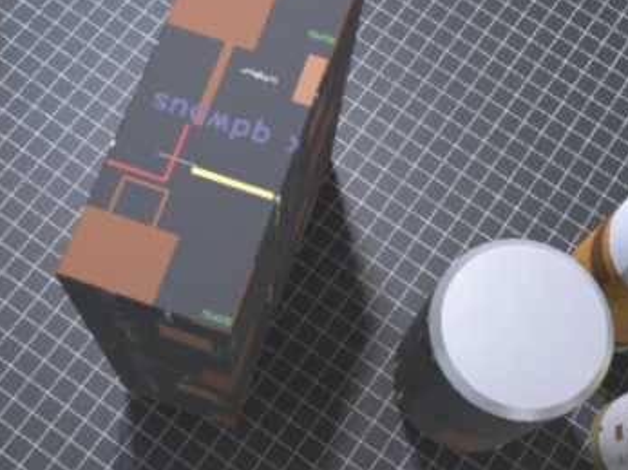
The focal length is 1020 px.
What's the camera depth reading for the box seen at x=221, y=154?
a) 0.318 meters
b) 0.170 meters
c) 0.048 meters
d) 0.091 meters
Answer: a
In this image, is the point at x=303, y=15 over 0.17 meters away from the camera?
a) No
b) Yes
Answer: b
distance from camera to the point at x=190, y=167?
a) 0.316 meters
b) 1.302 meters
c) 0.813 meters
d) 0.507 meters
Answer: a
Report the point-to-point distance between the box seen at x=221, y=154 and the point at x=303, y=15.
a) 0.057 meters
b) 0.035 meters
c) 0.091 meters
Answer: a
Guess how far the point at x=500, y=425 is from the lens.
a) 0.407 meters
b) 0.874 meters
c) 0.597 meters
Answer: a
Range to the point at x=580, y=275?
a) 0.782 meters
b) 0.407 meters
c) 1.501 meters
d) 0.212 meters
Answer: b
How far from the camera would you say the point at x=592, y=384 is?
a) 0.207 meters
b) 0.395 meters
Answer: b
Estimate the real-world distance between the point at x=190, y=167 and the point at x=491, y=322.
a) 0.147 meters
b) 0.074 meters
Answer: a
